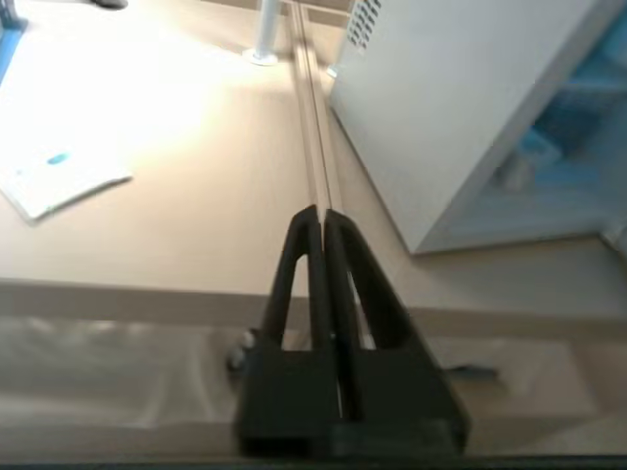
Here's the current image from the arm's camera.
[request] Tell me the distance from the camera to the point at (36, 61). Give it in inches. A rough figure will do.
[reply] 24 inches.
[request] So which is further, the point at (507, 147) or the point at (602, 199)?
[reply] The point at (602, 199).
[request] farther from camera: the point at (18, 99) than the point at (586, 172)?
[reply] No.
[request] camera to the point at (472, 183) distance pls
Give it in inches. A rough figure will do.
[reply] 17 inches.
[request] Looking at this photo, what's the depth of the point at (539, 384) (inches)? A rough figure will do.
[reply] 42 inches.
[request] Work out how far the point at (507, 147) is from the point at (472, 183). Give it in inches. A rough figure will do.
[reply] 2 inches.
